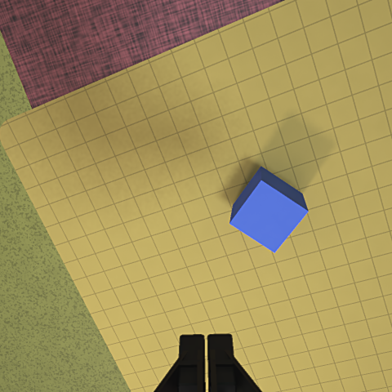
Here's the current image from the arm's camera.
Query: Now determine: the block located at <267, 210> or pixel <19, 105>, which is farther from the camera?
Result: Pixel <19, 105> is the farther one.
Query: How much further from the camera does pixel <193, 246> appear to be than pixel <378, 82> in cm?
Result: Roughly 5.9 cm.
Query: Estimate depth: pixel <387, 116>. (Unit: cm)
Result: 27.3 cm, roughly.
